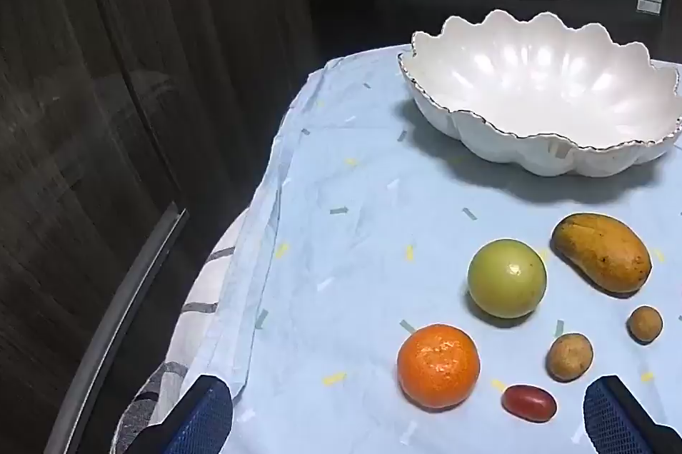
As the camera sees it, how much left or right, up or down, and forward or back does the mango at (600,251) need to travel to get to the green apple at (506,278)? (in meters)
Left: 0.070 m, down: 0.015 m and back: 0.022 m.
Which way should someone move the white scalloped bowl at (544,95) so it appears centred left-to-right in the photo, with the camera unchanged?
Left.
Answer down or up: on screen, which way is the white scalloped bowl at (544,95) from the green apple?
Up.
